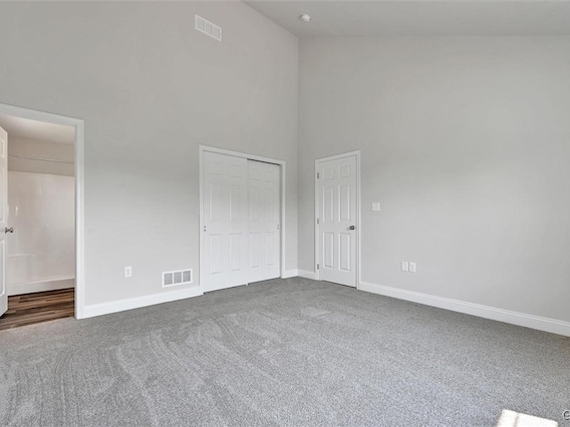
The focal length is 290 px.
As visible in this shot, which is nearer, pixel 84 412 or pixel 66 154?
pixel 84 412

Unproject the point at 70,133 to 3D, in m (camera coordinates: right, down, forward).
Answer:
(-3.05, -1.13, 4.07)

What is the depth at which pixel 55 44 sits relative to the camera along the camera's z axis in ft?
9.22

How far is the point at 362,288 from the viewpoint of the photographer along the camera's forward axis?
418cm

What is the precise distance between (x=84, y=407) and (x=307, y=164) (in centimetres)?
422

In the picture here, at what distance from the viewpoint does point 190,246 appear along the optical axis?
379 centimetres

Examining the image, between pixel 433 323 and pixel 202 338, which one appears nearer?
pixel 202 338

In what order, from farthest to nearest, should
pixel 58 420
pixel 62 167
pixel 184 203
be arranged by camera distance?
pixel 62 167 → pixel 184 203 → pixel 58 420

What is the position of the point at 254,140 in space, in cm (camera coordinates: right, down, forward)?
(-49, -114, 459)

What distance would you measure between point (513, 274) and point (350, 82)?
3.20 meters

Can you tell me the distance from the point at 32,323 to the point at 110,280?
0.78 meters

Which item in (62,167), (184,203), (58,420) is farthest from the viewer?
(62,167)

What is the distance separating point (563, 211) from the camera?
271cm

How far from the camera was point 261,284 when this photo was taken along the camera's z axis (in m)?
4.51

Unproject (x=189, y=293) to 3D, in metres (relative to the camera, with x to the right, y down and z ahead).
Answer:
(-1.25, 1.04, 3.75)

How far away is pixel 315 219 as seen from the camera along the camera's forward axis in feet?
16.0

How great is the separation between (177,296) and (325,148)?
10.2 ft

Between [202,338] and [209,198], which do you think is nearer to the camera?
[202,338]

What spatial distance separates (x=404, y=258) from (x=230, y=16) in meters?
4.17

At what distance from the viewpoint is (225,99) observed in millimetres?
4197

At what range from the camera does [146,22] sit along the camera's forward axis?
338cm

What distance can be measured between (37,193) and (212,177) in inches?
107

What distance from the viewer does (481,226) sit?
316 centimetres
